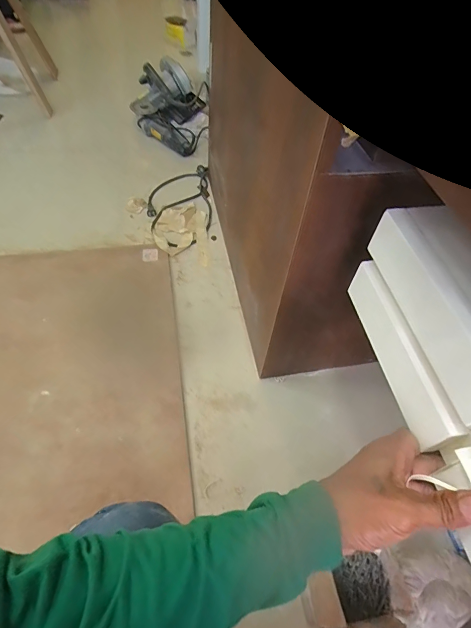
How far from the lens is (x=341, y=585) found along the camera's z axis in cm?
58.4

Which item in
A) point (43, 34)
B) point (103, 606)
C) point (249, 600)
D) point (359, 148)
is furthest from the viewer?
point (43, 34)

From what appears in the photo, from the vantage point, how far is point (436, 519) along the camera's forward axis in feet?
0.915

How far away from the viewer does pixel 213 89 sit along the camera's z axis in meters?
0.918

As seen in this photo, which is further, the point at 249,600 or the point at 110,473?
the point at 110,473

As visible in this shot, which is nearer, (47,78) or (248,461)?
(248,461)

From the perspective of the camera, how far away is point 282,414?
2.487 ft

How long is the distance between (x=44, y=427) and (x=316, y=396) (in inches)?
21.72

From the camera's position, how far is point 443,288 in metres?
0.308

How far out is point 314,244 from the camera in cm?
49.9

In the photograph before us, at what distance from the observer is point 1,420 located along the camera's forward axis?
2.363 feet

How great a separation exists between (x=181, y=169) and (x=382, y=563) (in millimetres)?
1212

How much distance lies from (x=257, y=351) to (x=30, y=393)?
485 mm

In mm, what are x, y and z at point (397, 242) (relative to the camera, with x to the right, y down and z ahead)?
(156, -69, 351)

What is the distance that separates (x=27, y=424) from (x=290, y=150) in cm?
68.3

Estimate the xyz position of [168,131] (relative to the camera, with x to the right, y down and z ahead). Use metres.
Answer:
(-0.225, -0.618, 1.233)

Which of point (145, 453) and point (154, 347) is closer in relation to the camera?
point (145, 453)

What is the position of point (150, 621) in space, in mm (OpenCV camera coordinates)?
(-56, 203, 240)

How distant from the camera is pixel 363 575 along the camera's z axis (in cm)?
58.5

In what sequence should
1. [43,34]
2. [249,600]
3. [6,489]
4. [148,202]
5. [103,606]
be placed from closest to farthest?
[103,606], [249,600], [6,489], [148,202], [43,34]

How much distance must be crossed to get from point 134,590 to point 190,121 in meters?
1.449

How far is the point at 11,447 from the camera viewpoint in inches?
27.04

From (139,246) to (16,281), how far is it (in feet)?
1.027
